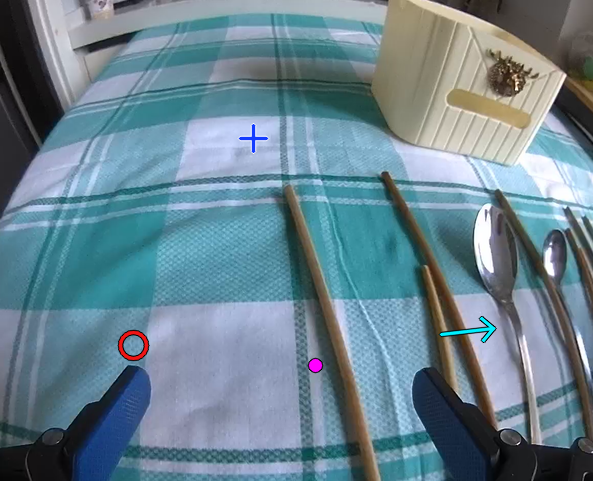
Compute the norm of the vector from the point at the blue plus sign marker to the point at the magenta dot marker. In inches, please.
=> 7
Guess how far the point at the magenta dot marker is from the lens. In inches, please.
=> 6
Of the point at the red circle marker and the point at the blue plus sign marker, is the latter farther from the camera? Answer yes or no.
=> Yes.
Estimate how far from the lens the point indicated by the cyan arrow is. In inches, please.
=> 6
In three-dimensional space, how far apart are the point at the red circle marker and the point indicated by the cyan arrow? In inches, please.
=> 8
